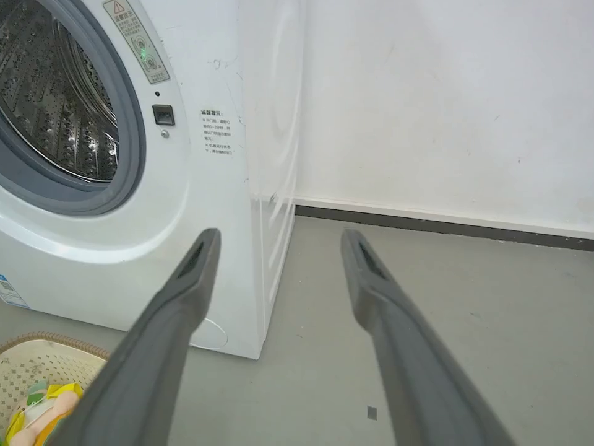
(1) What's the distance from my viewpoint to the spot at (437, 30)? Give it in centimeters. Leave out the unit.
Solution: 66.2
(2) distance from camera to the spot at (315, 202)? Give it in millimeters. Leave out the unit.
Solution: 952
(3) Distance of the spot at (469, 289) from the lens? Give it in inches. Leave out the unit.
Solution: 31.0
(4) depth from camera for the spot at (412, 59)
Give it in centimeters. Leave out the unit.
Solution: 69.9
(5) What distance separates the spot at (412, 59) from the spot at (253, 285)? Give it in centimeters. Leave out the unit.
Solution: 61.9
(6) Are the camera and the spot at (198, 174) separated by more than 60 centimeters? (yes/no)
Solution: no
